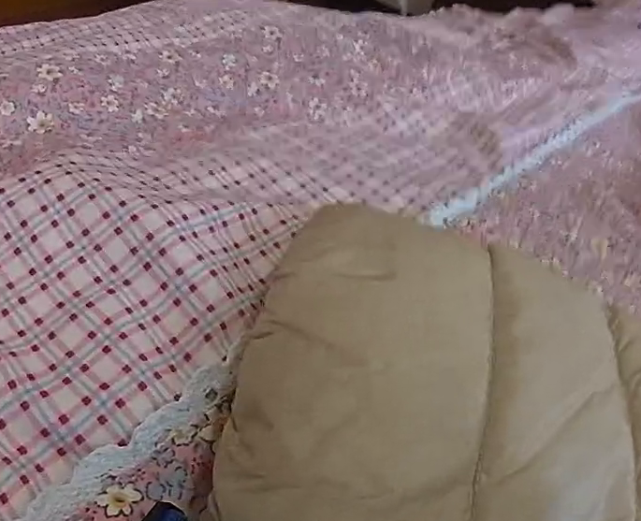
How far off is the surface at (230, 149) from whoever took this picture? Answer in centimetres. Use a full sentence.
The camera is separated from the surface at (230, 149) by 20.3 cm.
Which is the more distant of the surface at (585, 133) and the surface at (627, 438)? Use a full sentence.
Comparing how far the surface at (585, 133) and the surface at (627, 438) are from the camera, the farther is the surface at (585, 133).
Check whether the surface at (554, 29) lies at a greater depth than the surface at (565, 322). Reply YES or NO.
YES.
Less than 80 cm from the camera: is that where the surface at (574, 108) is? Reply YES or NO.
YES.
